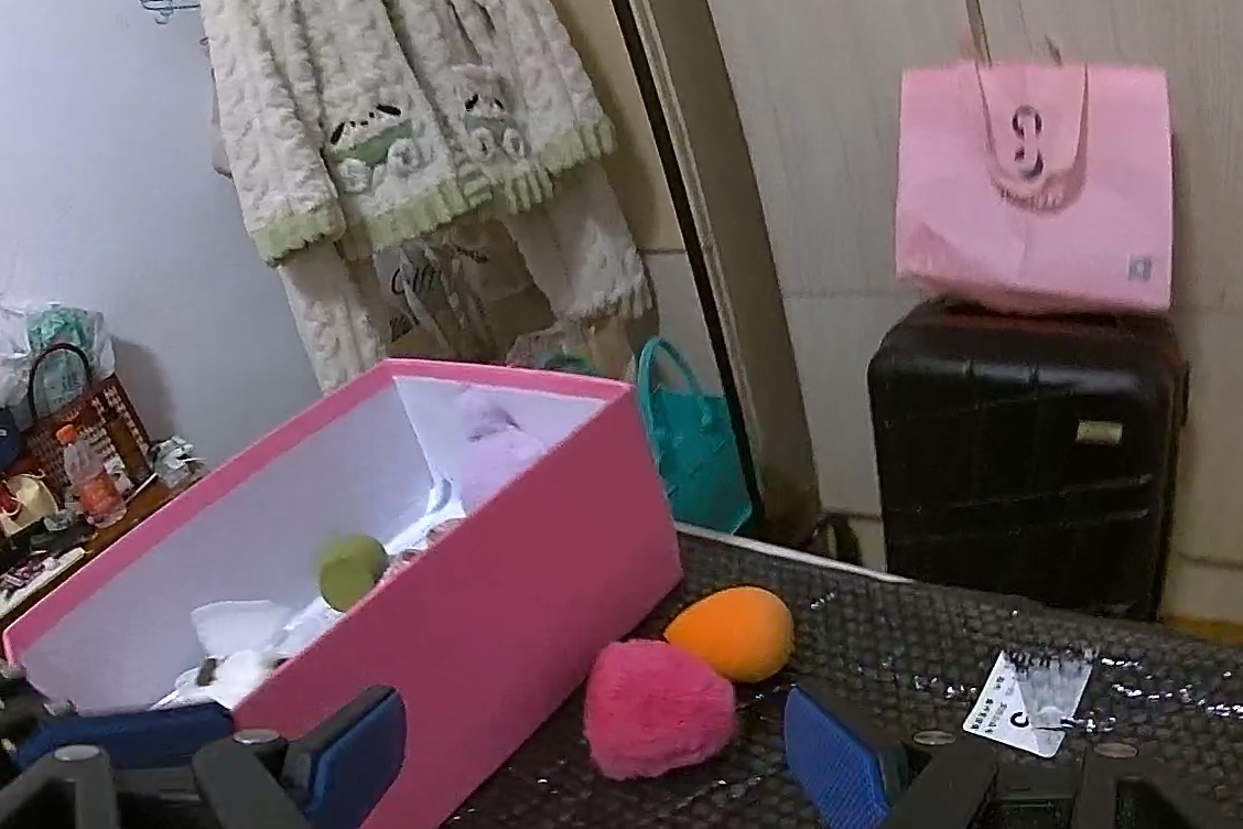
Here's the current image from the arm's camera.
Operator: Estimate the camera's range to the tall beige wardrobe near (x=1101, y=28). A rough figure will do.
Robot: Approximately 64 centimetres
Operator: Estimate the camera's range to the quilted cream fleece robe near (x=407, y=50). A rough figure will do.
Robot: Approximately 99 centimetres
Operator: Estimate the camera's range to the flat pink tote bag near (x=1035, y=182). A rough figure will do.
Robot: Approximately 71 centimetres
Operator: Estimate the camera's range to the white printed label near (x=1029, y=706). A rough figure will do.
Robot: Approximately 27 centimetres
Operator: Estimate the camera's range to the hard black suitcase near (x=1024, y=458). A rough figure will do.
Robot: Approximately 78 centimetres
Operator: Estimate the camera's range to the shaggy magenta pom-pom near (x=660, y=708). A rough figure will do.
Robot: Approximately 30 centimetres
